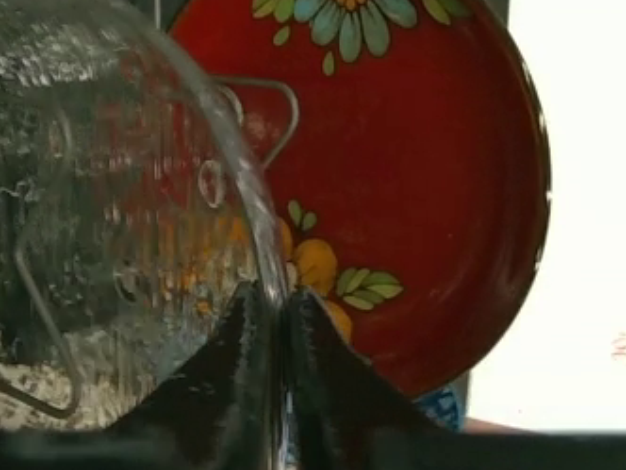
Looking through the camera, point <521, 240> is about 21.1 cm away.
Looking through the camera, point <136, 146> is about 18.3 cm away.
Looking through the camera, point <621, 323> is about 58.0 cm away.
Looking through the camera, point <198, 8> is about 25.6 cm away.
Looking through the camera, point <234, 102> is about 25.6 cm away.
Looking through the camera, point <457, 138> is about 22.0 cm away.
